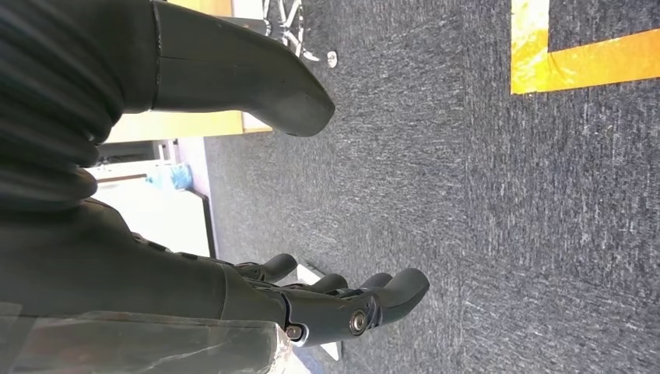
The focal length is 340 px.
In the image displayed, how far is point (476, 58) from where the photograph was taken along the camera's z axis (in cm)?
60.0

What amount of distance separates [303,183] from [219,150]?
1.021 m

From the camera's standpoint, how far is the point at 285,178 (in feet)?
4.373

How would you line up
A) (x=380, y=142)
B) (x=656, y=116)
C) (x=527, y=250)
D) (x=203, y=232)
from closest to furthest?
(x=656, y=116) → (x=527, y=250) → (x=380, y=142) → (x=203, y=232)

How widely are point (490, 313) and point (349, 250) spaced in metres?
0.462

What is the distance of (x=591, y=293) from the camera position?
0.510 meters

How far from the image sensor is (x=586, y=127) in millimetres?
481

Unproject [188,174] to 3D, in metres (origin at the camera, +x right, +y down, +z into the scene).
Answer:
(-1.244, -0.147, 2.967)

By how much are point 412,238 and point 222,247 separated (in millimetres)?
1796

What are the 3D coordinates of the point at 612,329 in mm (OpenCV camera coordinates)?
(424, 206, 497)

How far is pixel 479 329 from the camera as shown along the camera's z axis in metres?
0.691

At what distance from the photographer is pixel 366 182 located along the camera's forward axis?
91.9cm

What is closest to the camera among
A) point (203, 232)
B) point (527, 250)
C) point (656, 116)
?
point (656, 116)

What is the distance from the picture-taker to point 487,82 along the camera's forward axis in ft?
1.934

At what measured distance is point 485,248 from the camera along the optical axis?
650 millimetres

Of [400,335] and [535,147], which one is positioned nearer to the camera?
[535,147]

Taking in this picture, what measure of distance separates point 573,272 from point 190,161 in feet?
9.245

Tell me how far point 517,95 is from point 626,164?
18.3 centimetres

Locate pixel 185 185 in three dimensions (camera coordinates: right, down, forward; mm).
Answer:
(-1267, -57, 2958)

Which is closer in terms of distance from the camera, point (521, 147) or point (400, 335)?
point (521, 147)

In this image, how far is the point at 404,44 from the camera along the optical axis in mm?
730

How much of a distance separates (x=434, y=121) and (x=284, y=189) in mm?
784

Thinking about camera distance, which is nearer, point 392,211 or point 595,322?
point 595,322
